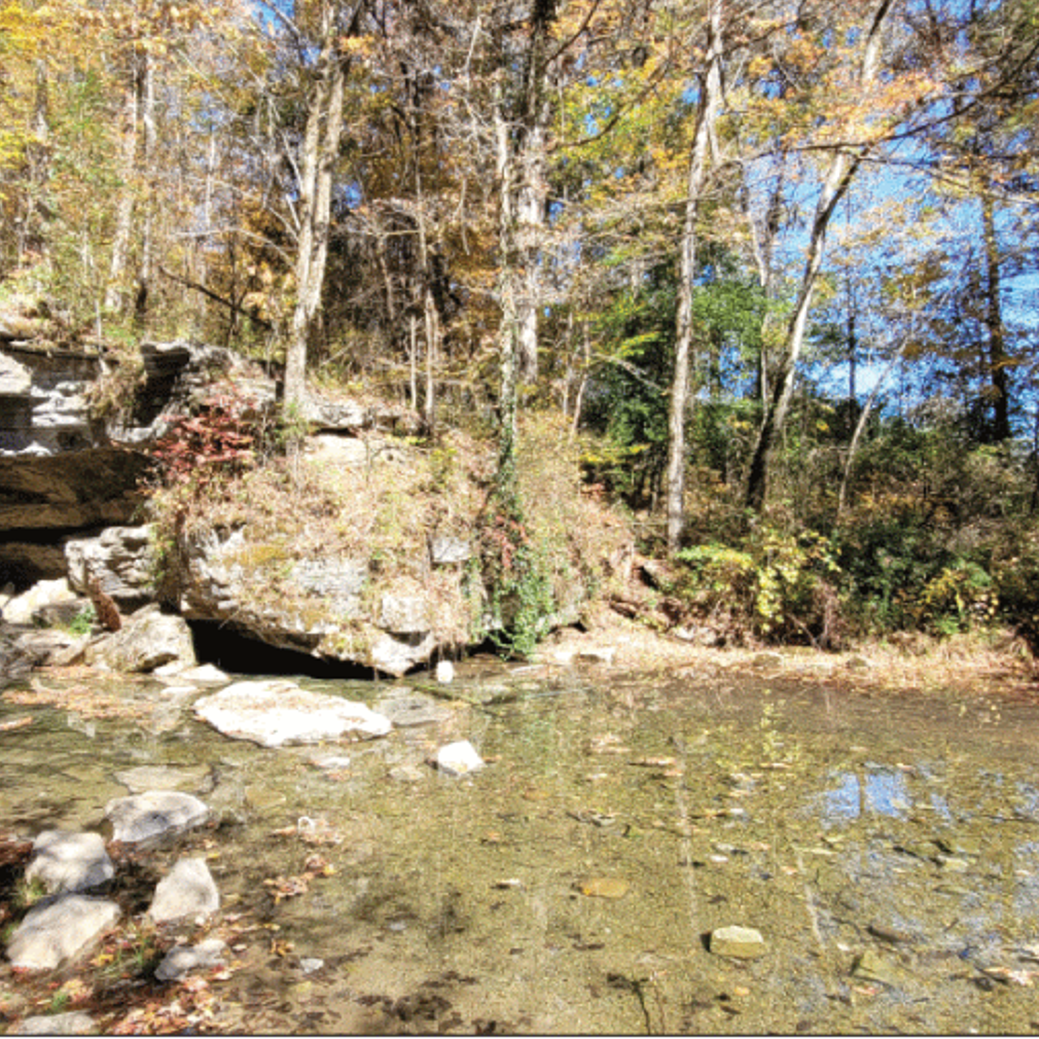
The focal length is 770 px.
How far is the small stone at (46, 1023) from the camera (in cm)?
271.9
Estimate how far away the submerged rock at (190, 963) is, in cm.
314.3
